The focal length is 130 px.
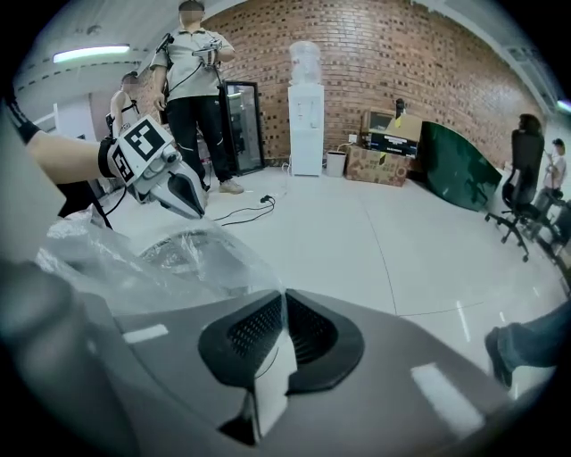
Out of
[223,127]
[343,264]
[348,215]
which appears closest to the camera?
[343,264]

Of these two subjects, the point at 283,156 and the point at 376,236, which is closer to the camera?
the point at 376,236

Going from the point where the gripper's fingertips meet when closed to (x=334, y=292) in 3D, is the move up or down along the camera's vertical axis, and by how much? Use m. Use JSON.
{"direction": "down", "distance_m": 0.175}

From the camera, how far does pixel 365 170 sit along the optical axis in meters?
1.12

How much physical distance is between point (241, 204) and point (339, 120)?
1394mm

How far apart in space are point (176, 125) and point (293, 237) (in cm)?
107.9

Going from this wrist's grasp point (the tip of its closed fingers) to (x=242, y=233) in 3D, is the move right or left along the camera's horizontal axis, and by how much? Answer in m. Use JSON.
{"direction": "left", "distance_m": 0.222}

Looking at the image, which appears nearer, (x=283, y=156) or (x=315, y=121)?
(x=315, y=121)

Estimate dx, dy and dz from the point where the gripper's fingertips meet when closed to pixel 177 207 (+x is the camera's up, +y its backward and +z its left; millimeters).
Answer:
(82, -91, 183)

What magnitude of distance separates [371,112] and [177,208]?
1.47 m

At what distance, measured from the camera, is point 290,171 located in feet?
4.86

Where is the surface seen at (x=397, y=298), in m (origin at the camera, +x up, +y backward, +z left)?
(-0.257, -0.350, -0.383)

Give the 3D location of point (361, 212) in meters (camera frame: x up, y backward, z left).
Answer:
(0.070, -0.764, -0.464)

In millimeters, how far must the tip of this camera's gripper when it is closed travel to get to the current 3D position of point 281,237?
527

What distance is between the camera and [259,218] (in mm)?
773

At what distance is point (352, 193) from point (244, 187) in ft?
3.09

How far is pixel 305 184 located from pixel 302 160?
0.913 feet

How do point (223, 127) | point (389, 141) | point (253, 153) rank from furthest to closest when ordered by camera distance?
point (253, 153) → point (223, 127) → point (389, 141)

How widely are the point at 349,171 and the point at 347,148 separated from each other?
27.1 cm

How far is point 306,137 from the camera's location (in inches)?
42.55

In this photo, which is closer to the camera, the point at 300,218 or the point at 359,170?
the point at 300,218

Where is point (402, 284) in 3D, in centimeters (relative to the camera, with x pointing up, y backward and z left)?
(-22.5, -38.5, -43.5)

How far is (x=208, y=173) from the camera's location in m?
1.78

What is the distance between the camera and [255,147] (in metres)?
1.50

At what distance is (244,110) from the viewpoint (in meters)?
1.18

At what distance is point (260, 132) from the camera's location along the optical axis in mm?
1415

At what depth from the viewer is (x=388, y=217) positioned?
71.1 centimetres
